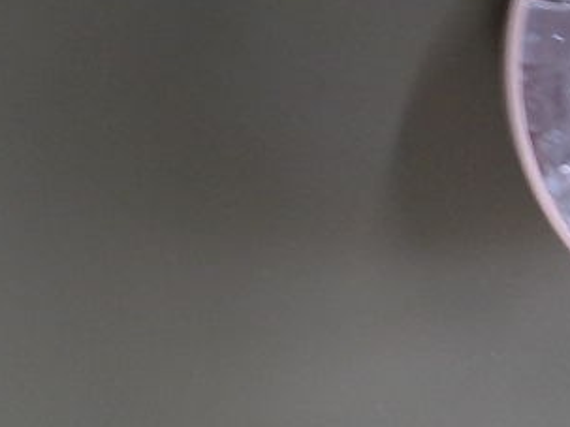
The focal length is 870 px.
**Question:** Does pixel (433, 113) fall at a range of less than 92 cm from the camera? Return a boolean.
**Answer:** True

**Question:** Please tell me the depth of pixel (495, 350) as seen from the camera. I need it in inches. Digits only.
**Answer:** 15.2

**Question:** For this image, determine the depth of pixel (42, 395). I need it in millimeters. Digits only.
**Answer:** 390

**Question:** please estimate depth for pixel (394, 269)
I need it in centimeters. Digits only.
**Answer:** 38.0

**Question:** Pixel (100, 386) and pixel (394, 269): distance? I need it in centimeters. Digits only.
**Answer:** 13.7

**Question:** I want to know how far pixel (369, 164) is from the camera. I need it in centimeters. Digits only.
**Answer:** 37.3

